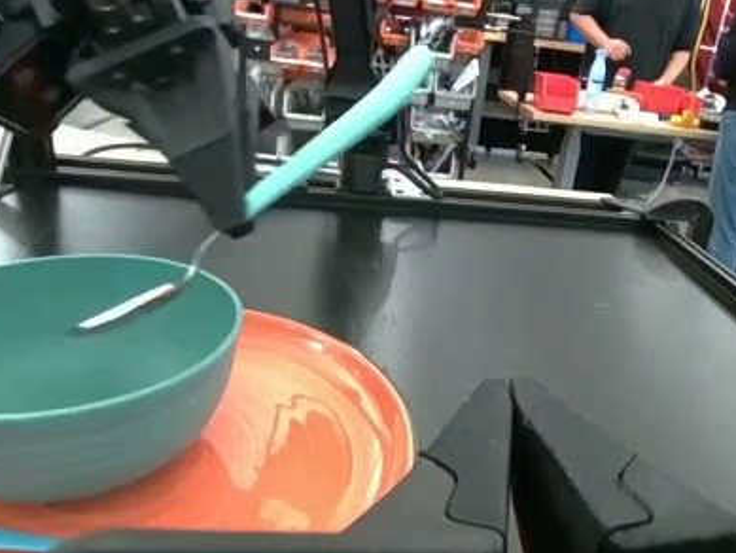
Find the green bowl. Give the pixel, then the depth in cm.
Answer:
[38,372], 33.1 cm

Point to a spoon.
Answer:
(311,156)

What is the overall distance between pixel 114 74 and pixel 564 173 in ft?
7.572

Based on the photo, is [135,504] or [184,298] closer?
[135,504]

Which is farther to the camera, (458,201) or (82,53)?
(458,201)

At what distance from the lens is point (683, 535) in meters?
0.050

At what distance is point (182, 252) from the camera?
0.549 m

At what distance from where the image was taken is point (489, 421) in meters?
0.081

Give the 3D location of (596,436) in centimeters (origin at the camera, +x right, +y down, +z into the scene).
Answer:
(3.0, 2.1, 7.5)

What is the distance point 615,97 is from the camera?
2079mm

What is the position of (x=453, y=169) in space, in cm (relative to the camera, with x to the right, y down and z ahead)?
(31.5, -38.7, 219.7)

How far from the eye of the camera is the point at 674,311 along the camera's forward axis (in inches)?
20.42

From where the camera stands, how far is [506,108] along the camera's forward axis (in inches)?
98.16

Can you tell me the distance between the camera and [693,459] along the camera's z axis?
0.341 m

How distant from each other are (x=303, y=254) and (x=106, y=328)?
0.239 metres

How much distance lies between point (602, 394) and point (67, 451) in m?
0.317

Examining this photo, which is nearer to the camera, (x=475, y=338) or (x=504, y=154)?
(x=475, y=338)

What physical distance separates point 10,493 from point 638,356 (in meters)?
0.397

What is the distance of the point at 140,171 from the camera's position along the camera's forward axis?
0.717 metres
